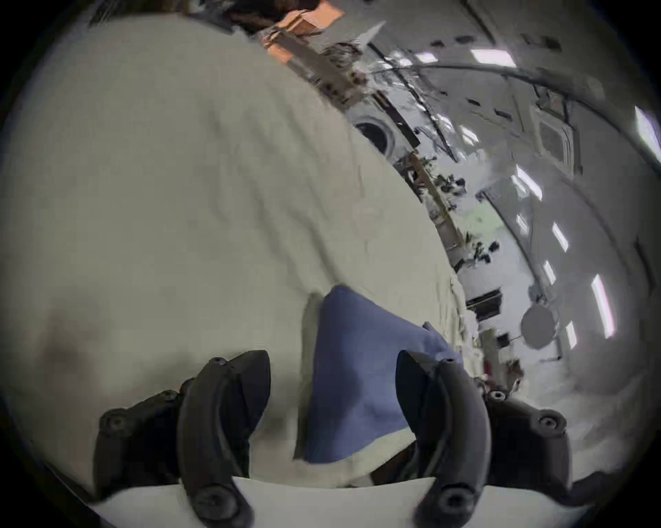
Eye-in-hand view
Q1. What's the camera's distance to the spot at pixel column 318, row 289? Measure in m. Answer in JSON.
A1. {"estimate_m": 0.170}

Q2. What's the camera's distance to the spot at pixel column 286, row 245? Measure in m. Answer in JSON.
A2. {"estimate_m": 0.157}

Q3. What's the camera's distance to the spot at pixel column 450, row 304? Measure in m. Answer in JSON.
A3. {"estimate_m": 0.608}

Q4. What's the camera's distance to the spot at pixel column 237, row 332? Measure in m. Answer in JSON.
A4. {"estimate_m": 0.106}

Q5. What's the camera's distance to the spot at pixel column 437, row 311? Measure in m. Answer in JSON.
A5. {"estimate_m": 0.455}

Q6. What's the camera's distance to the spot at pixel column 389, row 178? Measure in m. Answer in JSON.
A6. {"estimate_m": 0.667}

